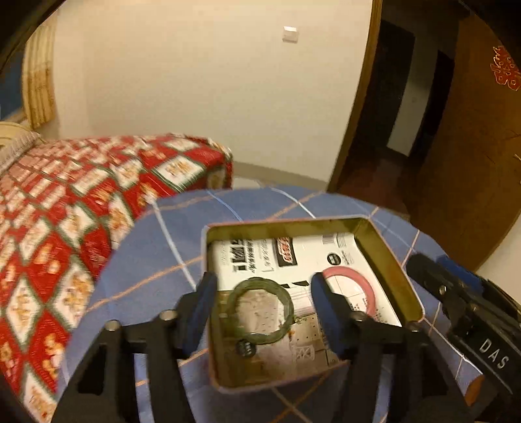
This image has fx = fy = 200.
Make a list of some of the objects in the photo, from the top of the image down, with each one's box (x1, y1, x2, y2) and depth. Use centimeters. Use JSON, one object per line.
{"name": "pink bangle", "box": [322, 266, 376, 318], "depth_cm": 21.7}
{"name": "green bangle", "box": [226, 277, 294, 345], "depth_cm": 19.0}

